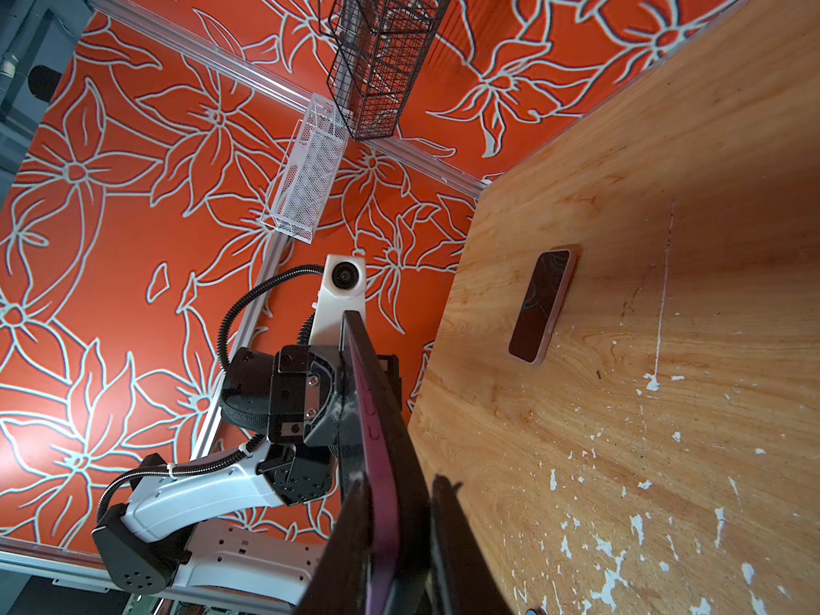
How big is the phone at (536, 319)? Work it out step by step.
Physical size ≈ 15.2 cm
Endpoints: (522, 359), (562, 247)
Size in the image = √((562 - 522)² + (359 - 247)²) = 119 px
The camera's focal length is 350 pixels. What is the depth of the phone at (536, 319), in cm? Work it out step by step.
Depth = focal length · physical size / size in the image = 350 · 15.2 / 119 = 44.7 cm
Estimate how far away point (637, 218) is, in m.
0.373
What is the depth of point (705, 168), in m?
0.317
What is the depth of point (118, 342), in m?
0.727
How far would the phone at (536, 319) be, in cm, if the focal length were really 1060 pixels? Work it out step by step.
Depth = focal length · physical size / size in the image = 1060 · 15.2 / 119 = 135.4 cm
